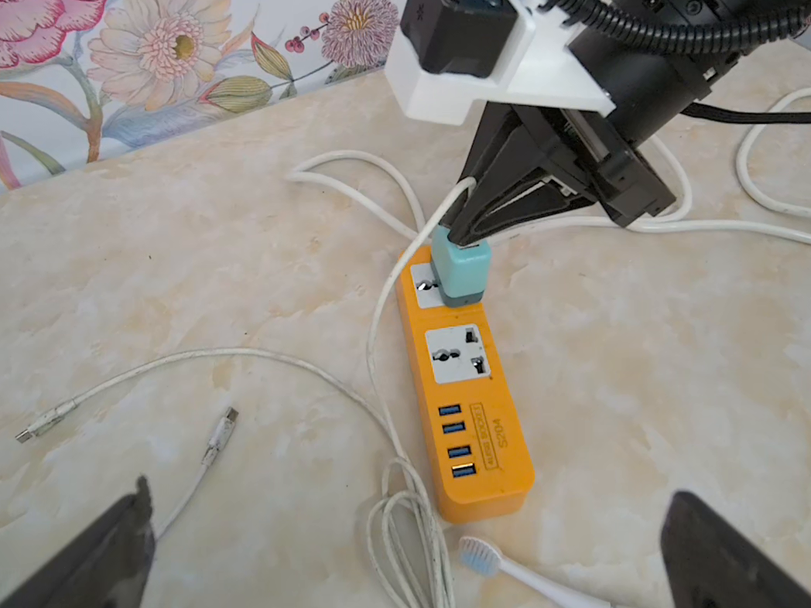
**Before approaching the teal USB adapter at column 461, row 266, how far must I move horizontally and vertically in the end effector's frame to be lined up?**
Shift 3.0 centimetres right and 6.8 centimetres down.

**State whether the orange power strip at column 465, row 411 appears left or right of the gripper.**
I'm going with right.

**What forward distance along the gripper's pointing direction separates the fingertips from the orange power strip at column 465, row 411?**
That'd be 15.3 centimetres.

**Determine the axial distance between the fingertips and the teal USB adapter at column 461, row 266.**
I'd say 20.2 centimetres.

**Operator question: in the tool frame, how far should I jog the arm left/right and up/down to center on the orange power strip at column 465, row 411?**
Move 3.1 centimetres right and 12.7 centimetres down.

